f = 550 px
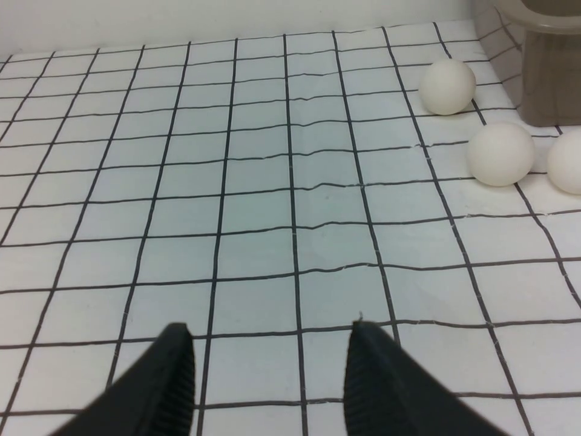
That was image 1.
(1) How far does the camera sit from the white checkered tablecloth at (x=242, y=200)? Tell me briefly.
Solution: About 35.7 centimetres from the camera.
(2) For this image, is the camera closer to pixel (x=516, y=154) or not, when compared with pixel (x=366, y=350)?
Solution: no
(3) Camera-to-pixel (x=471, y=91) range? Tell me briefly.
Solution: Around 40.6 centimetres.
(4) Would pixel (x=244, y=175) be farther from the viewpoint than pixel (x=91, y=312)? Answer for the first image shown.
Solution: yes
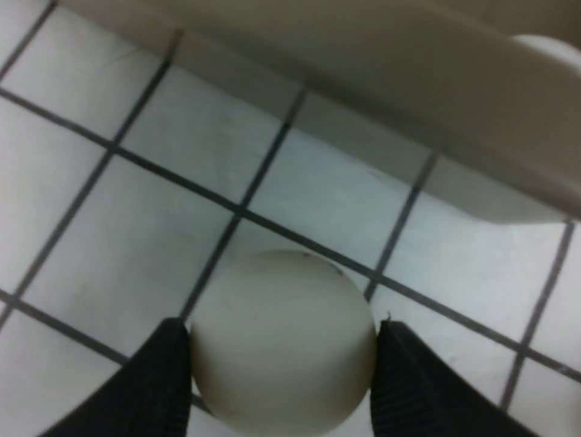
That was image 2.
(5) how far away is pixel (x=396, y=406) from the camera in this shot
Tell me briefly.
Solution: 10.2 centimetres, roughly.
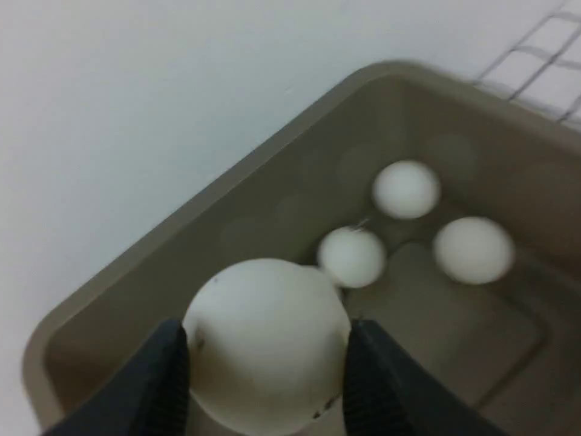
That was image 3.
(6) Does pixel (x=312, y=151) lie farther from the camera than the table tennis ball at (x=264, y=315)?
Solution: yes
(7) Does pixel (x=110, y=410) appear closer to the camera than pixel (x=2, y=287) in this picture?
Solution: yes
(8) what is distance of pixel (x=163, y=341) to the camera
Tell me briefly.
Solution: Somewhere near 10.1 centimetres.
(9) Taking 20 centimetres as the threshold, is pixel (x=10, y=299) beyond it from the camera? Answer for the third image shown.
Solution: yes
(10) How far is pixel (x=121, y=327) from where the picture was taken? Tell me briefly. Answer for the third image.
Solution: Depth: 30.4 centimetres.
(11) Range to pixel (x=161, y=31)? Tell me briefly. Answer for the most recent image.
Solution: The camera is 25.7 centimetres from pixel (x=161, y=31).
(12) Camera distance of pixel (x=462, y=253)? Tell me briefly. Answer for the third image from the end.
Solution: Looks like 31.3 centimetres.
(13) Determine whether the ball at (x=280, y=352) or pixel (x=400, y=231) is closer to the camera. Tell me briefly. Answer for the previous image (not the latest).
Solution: The ball at (x=280, y=352) is closest.
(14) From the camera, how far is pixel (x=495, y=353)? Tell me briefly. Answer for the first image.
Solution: I'd estimate 26.6 centimetres.
